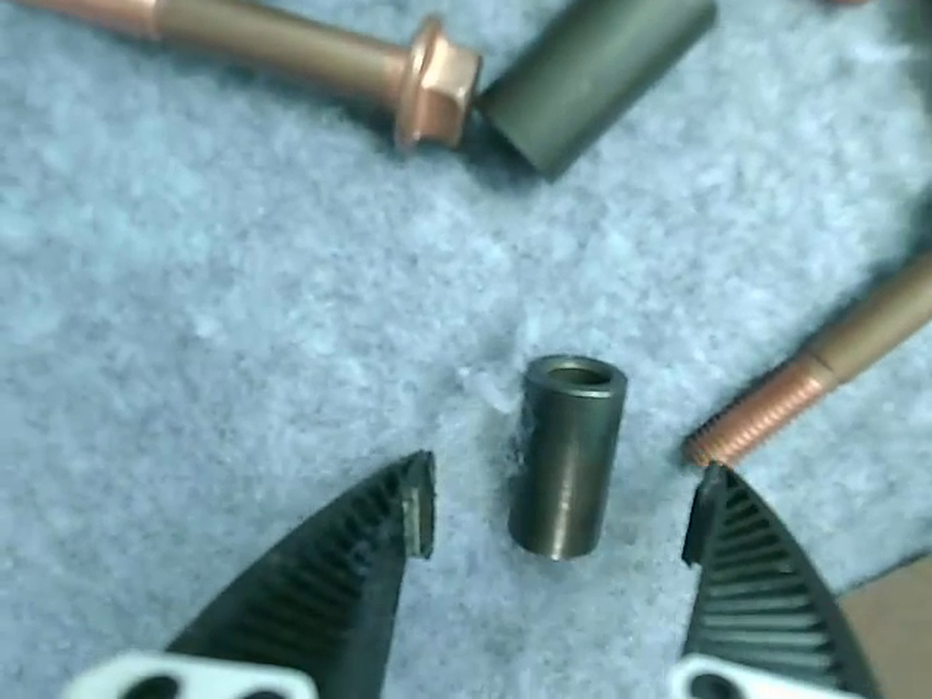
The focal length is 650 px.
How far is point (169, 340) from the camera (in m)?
0.119
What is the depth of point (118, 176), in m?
0.111
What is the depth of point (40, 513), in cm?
13.0
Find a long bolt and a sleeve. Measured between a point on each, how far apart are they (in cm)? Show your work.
Long bolt: at (278, 44), depth ≈ 9.7 cm
Sleeve: at (568, 456), depth ≈ 11.2 cm
Gap in the image plane ≈ 7.7 cm
Depth gap = 11.2 - 9.7 = 1.5 cm
Straight-line distance = √(gap in the image plane² + depth gap²) = √(7.7² + 1.5²) = 7.8 cm
